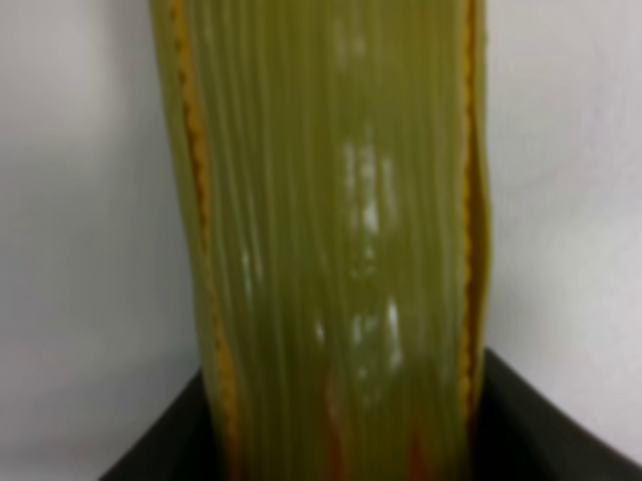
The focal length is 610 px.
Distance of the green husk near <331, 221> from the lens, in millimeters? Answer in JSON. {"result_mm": 75}
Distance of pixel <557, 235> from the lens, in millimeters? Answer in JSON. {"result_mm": 111}
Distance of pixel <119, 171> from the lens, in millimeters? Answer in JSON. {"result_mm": 108}
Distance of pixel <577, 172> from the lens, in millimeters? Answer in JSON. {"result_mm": 108}
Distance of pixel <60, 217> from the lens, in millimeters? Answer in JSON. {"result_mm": 110}
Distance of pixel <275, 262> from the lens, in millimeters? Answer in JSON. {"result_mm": 77}
